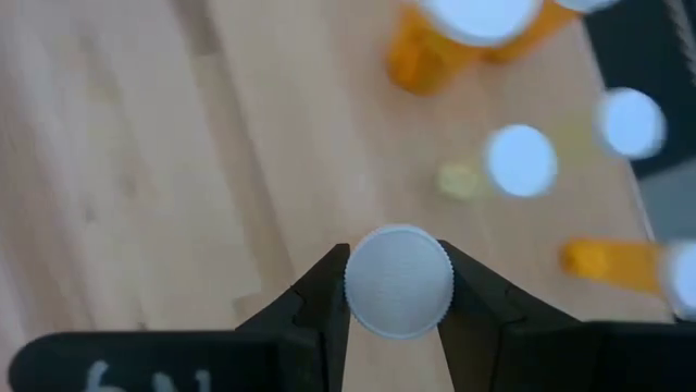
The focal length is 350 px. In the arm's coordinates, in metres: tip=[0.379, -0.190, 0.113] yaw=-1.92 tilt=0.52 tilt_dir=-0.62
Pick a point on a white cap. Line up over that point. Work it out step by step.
White cap: pixel (399, 276)
Going straight down, the gripper lands at: (387, 258)
Error right in the picture ≈ -0.003 m
Error up in the picture ≈ -0.003 m
Picture right, in the arm's axes = (cos(yaw), sin(yaw)) = (cos(-1.92), sin(-1.92)) = (-0.342, -0.940)
Picture up, in the arm's axes = (-sin(yaw), cos(yaw)) = (0.940, -0.342)
Move = error right × picture right + error up × picture up = -0.003 × (-0.342, -0.940) + (-0.003) × (0.940, -0.342) = (-0.002, 0.004) m
Target = tip + move = (0.379, -0.190) + (-0.002, 0.004) = (0.377, -0.186) m
Distance to move = √((-0.002)² + 0.004²) = 0.004 m
Lined up already (within 0.02 m)? 0.004 < 0.02, so yes
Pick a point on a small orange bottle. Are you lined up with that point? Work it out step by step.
Small orange bottle: pixel (450, 28)
Going straight down, the gripper lands at: (387, 258)
Error right in the picture ≈ 0.022 m
Error up in the picture ≈ 0.076 m
Picture right, in the arm's axes = (cos(yaw), sin(yaw)) = (cos(-1.92), sin(-1.92)) = (-0.342, -0.940)
Picture up, in the arm's axes = (-sin(yaw), cos(yaw)) = (0.940, -0.342)
Move = error right × picture right + error up × picture up = 0.022 × (-0.342, -0.940) + 0.076 × (0.940, -0.342) = (0.064, -0.047) m
Target = tip + move = (0.379, -0.190) + (0.064, -0.047) = (0.443, -0.237) m
Distance to move = √(0.064² + (-0.047)²) = 0.079 m
Lined up (within 0.02 m)? 0.079 ≥ 0.02, so no
